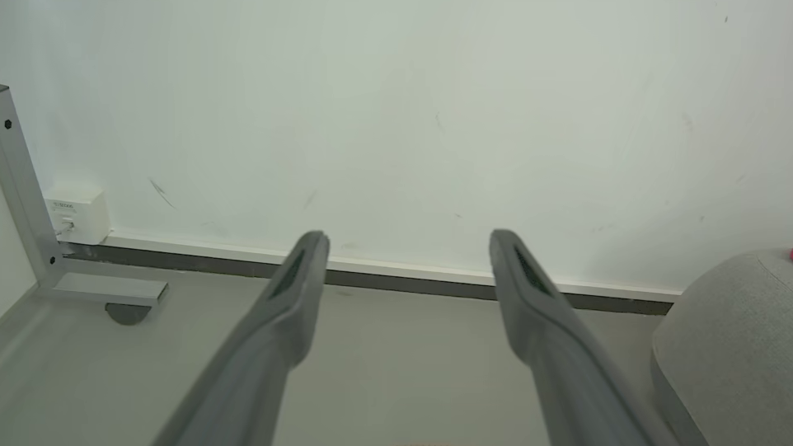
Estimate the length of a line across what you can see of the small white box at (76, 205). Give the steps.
Actual span: about 10.7 cm
Edge pixels: (71, 184), (85, 243)
Span in pixels = sqrt((85 - 71)^2 + (243 - 184)^2) = 61 px
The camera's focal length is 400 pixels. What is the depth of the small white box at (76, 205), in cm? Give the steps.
Depth = focal length * actual span / span in pixels = 400 * 10.7 / 61 = 70.2 cm
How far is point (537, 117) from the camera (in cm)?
65.9
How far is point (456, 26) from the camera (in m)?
0.587
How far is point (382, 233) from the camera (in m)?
0.769
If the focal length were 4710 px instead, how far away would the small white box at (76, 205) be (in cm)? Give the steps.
Depth = focal length * actual span / span in pixels = 4710 * 10.7 / 61 = 826.2 cm
